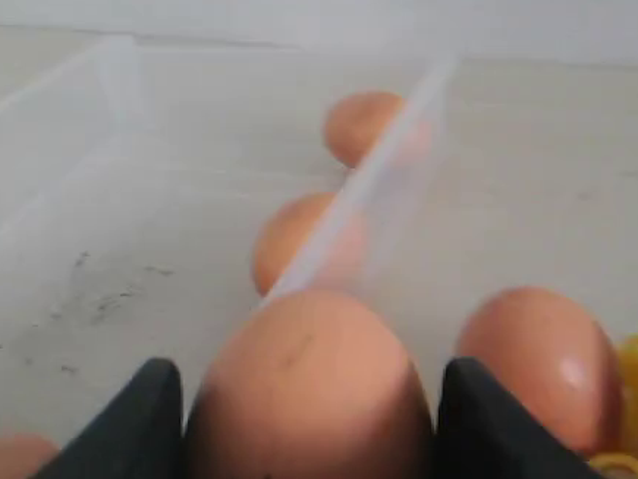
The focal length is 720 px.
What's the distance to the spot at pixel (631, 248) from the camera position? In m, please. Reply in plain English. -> Looking through the camera, the spot at pixel (631, 248) is about 0.312 m away.
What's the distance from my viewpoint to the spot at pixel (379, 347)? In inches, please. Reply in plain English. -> The spot at pixel (379, 347) sits 4.5 in from the camera.
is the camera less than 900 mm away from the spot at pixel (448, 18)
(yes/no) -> yes
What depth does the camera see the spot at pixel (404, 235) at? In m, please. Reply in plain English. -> The range from the camera to the spot at pixel (404, 235) is 0.344 m.
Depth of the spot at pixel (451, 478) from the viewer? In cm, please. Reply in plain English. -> The depth of the spot at pixel (451, 478) is 11.2 cm.
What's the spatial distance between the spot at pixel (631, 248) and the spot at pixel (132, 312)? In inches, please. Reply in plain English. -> The estimated distance from the spot at pixel (132, 312) to the spot at pixel (631, 248) is 8.7 in.
